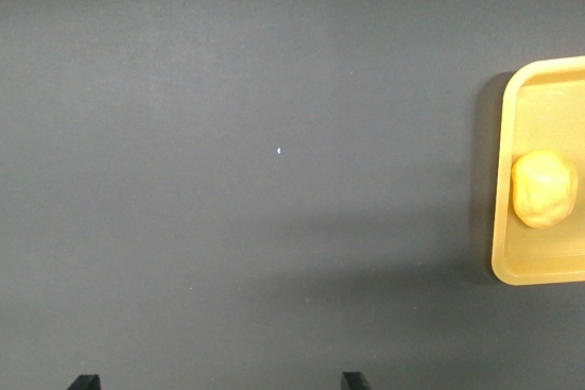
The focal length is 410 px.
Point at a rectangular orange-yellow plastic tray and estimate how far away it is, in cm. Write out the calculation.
Position in the image: (544, 102)
Edges: (538, 62), (538, 283)
Size in the image = 283 - 62 = 221 px
Real size: about 26.1 cm
Depth = focal length * real size / size in the image = 410 * 26.1 / 221 = 48.4 cm
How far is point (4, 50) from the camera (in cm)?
49.2
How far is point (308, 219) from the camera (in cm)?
53.1
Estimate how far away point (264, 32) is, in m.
0.474
